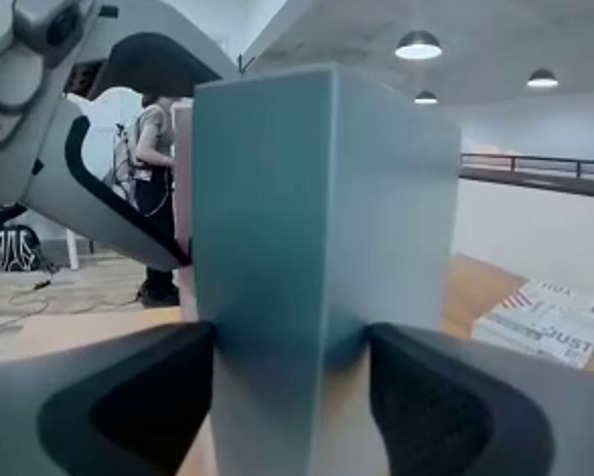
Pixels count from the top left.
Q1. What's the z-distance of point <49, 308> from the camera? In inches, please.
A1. Around 69.9 in.

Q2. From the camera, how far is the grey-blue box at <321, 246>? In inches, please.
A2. Around 3.1 in.

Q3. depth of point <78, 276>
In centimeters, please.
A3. Around 226.8 cm.

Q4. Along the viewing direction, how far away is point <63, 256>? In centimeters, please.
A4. Around 255.7 cm.

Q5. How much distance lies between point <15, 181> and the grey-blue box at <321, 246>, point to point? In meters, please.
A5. Around 0.127 m.

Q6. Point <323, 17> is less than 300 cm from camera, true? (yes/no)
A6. No.

